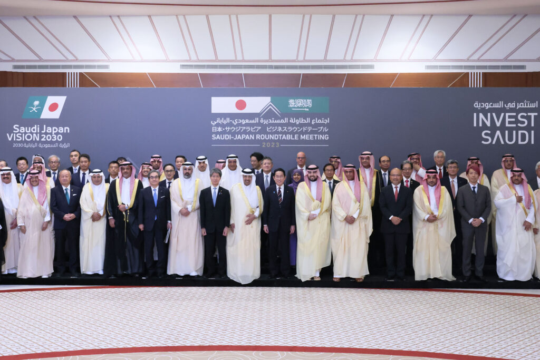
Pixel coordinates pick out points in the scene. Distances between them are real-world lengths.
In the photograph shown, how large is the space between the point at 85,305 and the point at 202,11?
579 cm

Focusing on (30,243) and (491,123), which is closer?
(30,243)

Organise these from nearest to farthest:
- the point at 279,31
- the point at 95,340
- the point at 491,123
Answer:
the point at 95,340 < the point at 491,123 < the point at 279,31

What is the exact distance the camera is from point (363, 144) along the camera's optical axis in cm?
772

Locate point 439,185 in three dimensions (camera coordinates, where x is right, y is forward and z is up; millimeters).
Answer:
(2052, 6191, -70)

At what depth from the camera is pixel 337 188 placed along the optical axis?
6.17 metres

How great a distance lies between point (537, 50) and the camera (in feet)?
29.3

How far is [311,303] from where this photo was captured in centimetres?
512

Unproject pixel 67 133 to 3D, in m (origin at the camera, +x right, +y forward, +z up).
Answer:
(-3.08, 7.76, 0.71)

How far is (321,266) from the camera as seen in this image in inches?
242

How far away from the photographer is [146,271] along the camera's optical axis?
20.6ft

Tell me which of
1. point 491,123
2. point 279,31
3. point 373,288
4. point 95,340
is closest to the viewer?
point 95,340

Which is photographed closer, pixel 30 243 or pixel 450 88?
pixel 30 243

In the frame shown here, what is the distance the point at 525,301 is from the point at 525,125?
330 centimetres

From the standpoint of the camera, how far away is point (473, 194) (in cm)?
619

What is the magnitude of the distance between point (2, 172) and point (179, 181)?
2.16 m

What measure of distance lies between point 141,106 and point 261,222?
289 centimetres

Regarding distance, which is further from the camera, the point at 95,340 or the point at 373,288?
the point at 373,288

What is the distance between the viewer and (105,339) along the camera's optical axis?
12.4 feet

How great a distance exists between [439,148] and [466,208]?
5.57ft

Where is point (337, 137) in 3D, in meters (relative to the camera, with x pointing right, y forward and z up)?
(1.03, 7.73, 0.64)

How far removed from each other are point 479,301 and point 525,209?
5.21ft

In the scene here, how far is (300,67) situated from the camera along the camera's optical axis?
362 inches
